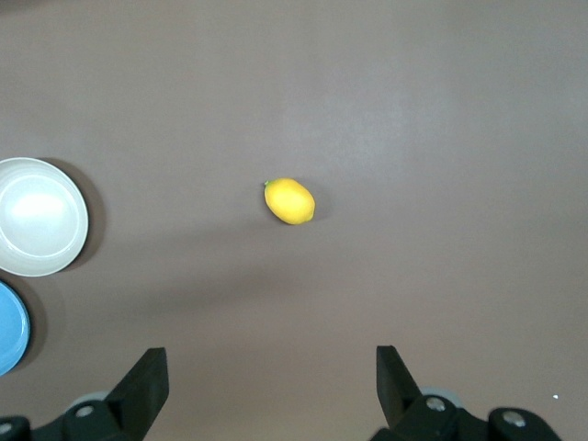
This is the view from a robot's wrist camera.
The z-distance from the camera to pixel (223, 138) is 58.5cm.
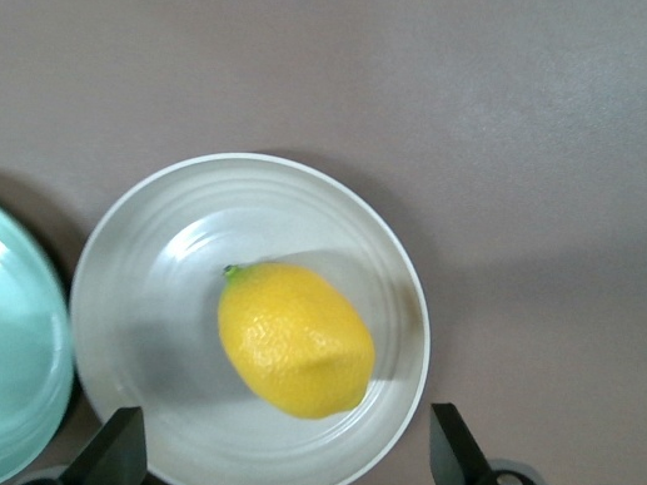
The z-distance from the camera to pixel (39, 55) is 27.7cm.
